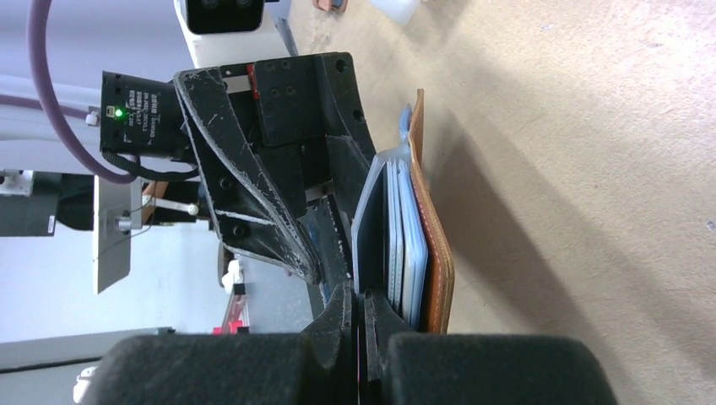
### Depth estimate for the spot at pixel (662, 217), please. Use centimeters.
Approximately 13.7 centimeters

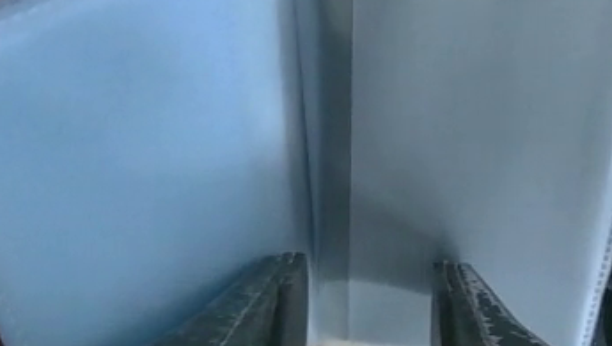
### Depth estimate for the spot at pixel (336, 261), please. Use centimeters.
Approximately 15.1 centimeters

